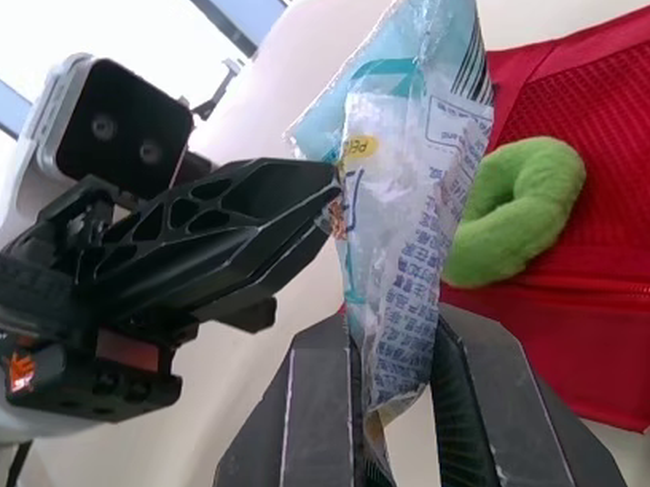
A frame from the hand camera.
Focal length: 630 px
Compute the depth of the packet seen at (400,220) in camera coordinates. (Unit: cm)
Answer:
8.3
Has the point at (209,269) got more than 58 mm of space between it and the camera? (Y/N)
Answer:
Y
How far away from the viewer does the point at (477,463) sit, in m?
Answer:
0.063
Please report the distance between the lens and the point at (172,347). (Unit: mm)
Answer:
173
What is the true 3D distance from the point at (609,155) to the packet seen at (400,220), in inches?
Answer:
6.8
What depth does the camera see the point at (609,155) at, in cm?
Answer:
22.7
